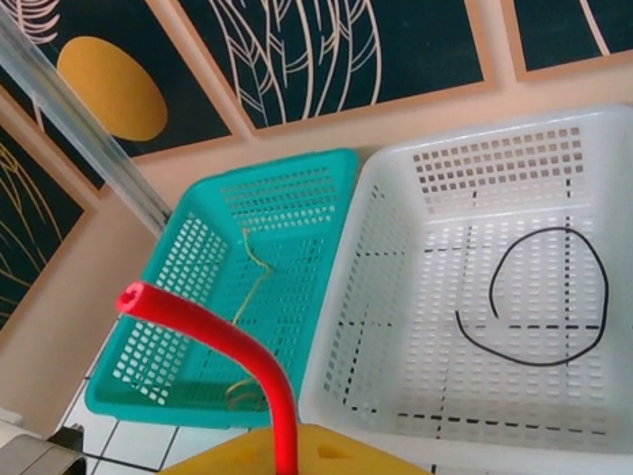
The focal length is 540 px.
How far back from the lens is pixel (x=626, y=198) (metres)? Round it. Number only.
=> 0.49
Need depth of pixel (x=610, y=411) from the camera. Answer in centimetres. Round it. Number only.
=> 44
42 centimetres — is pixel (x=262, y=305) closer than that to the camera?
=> Nope
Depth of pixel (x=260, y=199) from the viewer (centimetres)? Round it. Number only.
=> 73
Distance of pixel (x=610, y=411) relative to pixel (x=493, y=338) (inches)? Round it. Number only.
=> 5
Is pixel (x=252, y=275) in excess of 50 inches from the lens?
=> Nope
